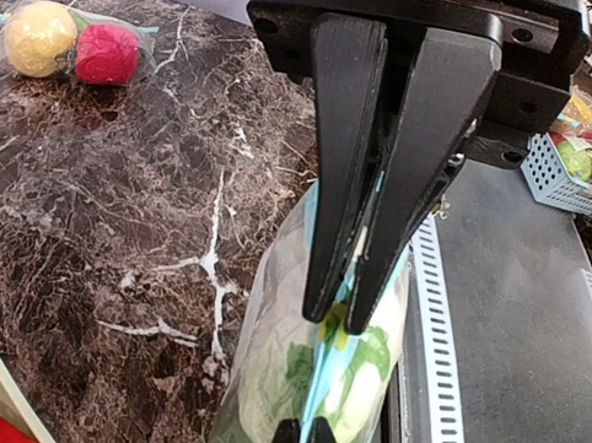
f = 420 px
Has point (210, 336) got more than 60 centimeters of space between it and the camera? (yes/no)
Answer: No.
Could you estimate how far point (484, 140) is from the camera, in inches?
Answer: Approximately 5.2 inches.
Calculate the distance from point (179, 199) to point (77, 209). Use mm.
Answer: Approximately 87 millimeters.
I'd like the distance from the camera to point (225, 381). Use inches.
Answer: Approximately 10.8 inches.
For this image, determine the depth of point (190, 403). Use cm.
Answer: Approximately 25.4 centimeters.
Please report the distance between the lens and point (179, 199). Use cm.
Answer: Approximately 34.7 centimeters.
